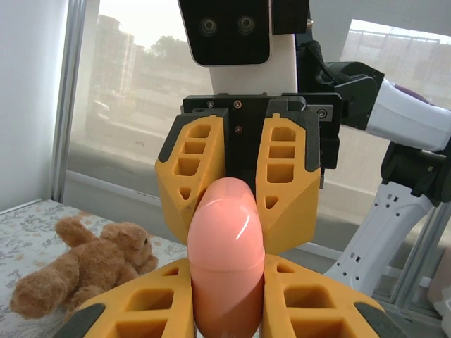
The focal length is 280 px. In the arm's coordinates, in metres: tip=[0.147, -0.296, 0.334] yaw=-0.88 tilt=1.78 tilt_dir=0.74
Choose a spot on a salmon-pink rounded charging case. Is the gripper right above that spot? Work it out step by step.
Salmon-pink rounded charging case: pixel (226, 250)
Where the gripper would land: (228, 272)
Offset right in the image ≈ -0.004 m
Offset up in the image ≈ -0.021 m (as if seen from straight overhead; perspective puts the point's pixel above the landing spot)
Image right, in the arm's axes = (cos(yaw), sin(yaw)) = (cos(-0.88), sin(-0.88)) = (0.637, -0.771)
Image up, in the arm's axes = (-sin(yaw), cos(yaw)) = (0.771, 0.637)
Move = offset right · image right + offset up · image up = -0.004 · (0.637, -0.771) + (-0.021) · (0.771, 0.637) = (-0.019, -0.010) m
Target = tip + move = (0.147, -0.296) + (-0.019, -0.010) = (0.128, -0.306) m
Distance to move = √((-0.019)² + (-0.010)²) = 0.021 m
Lined up (within 0.02 m)? 0.021 ≥ 0.02, so no
